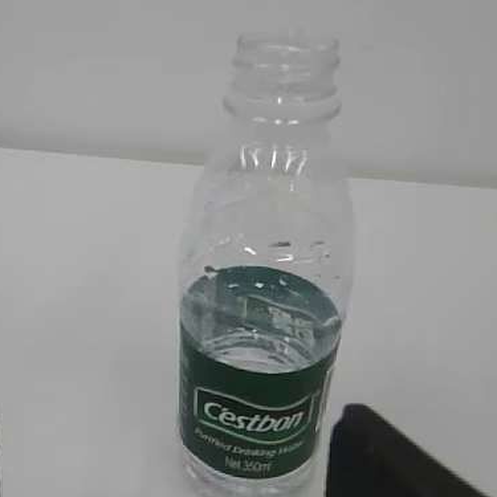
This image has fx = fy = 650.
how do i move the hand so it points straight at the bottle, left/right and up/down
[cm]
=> right: 3.5 centimeters and up: 0.4 centimeters
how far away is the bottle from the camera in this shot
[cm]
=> around 19.9 centimeters
